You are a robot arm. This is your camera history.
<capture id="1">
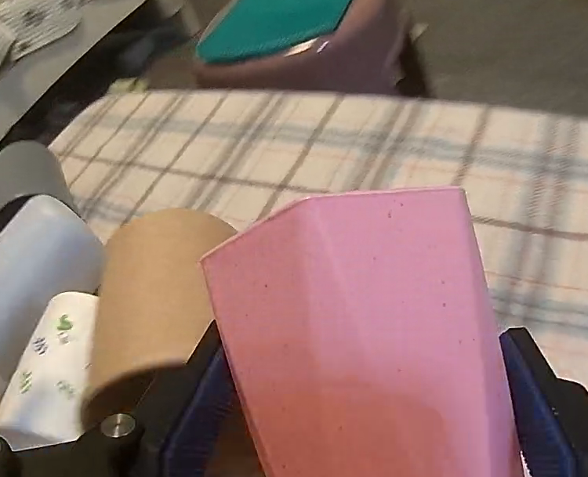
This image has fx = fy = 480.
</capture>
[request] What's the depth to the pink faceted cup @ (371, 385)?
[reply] Somewhere near 0.084 m.
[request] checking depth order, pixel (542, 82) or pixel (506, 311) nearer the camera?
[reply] Pixel (506, 311) sits closer.
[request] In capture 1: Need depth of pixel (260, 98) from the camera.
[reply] It's 0.366 m away.
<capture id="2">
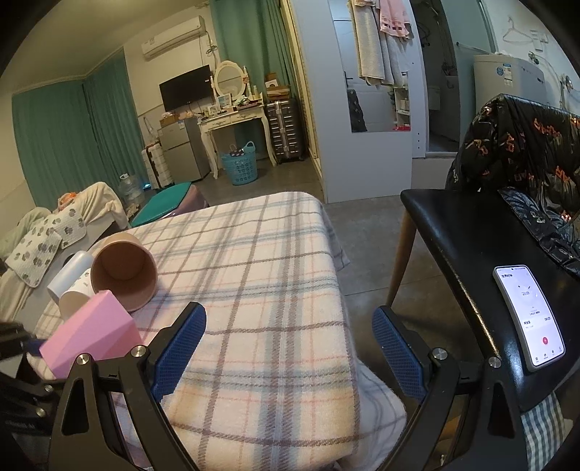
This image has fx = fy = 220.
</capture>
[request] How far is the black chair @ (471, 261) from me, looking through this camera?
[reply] About 0.260 m from the camera.
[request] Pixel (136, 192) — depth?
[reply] Around 2.390 m.
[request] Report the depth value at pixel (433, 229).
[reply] It's about 0.338 m away.
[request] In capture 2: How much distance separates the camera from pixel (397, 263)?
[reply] The depth is 0.556 m.
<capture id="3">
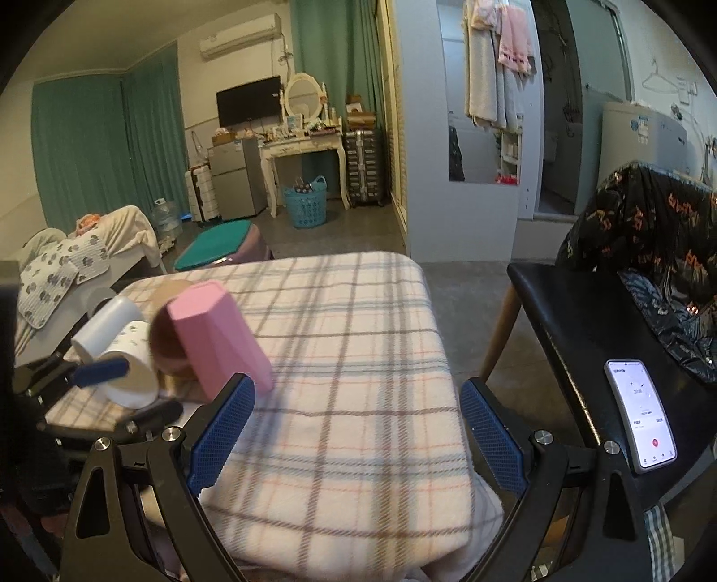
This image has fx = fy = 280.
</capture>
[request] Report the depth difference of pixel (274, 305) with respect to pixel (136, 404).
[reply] 0.131 m.
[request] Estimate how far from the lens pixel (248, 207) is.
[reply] Roughly 2.482 m from the viewpoint.
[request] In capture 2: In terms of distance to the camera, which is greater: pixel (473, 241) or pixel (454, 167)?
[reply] It would be pixel (454, 167).
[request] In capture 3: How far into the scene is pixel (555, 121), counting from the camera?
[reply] Roughly 1.650 m.
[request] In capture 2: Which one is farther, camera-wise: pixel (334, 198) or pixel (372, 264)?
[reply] Pixel (334, 198) is deeper.
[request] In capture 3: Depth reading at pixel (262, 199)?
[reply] It's 2.612 m away.
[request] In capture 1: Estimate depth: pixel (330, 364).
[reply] Roughly 0.085 m.
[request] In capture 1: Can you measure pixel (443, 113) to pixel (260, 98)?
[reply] It's about 0.147 m.
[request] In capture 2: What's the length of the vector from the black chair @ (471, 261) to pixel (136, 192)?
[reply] It comes to 3.209 m.
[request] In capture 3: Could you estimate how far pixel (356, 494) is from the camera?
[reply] About 0.144 m.
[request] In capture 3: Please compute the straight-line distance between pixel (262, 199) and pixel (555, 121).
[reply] I'd say 3.035 m.
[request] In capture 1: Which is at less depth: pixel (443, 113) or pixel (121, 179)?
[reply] I'd say pixel (443, 113).
